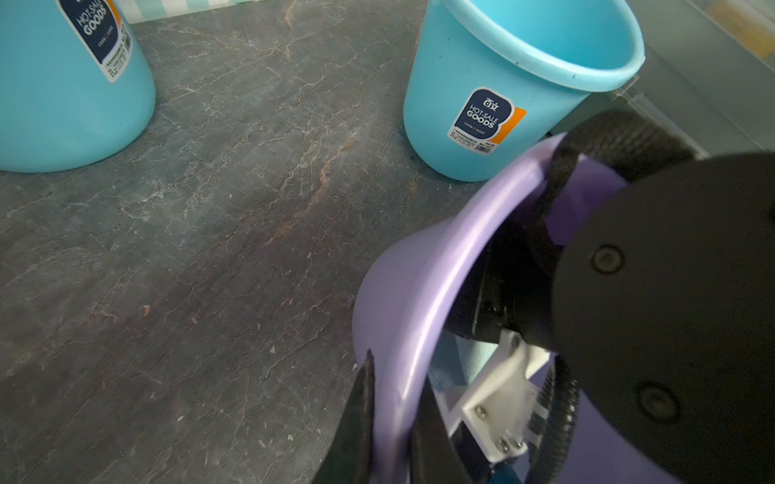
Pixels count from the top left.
Prompt: If you cut the photo in half but wanted to keep the part of the blue bucket seen at (512, 59), which half would you keep, right or left?
Response: Right

Prompt: Would you be wrong to say the blue bucket seen at (512, 59) is in neither the centre nor the left of the picture?
Response: No

